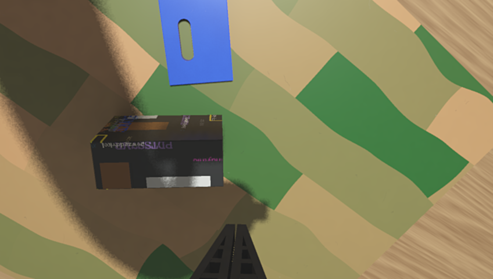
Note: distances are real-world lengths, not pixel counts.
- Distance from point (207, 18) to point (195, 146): 10.9 centimeters
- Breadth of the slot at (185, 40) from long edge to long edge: 1.1 centimeters
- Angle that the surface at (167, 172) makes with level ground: 0 deg
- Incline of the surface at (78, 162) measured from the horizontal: 0 deg
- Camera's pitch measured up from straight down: 20 deg
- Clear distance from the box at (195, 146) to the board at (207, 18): 2.9 centimeters
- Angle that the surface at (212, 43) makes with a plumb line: 90 deg
